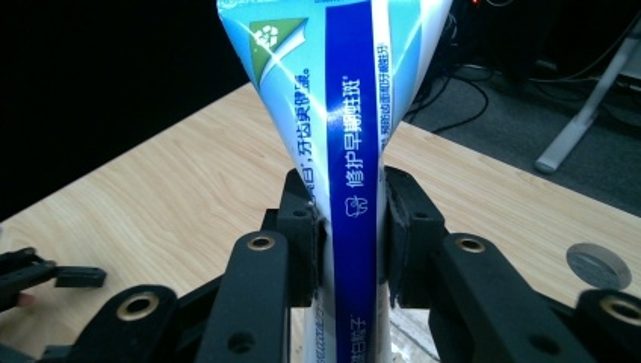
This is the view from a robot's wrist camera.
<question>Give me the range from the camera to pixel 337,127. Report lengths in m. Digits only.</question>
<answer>0.079</answer>
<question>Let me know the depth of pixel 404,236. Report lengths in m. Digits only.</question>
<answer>0.076</answer>
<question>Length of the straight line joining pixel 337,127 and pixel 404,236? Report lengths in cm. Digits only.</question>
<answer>3.0</answer>
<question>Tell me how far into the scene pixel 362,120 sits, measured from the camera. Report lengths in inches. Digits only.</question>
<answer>3.1</answer>
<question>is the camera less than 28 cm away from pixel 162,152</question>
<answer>No</answer>
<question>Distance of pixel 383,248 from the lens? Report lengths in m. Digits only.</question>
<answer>0.086</answer>
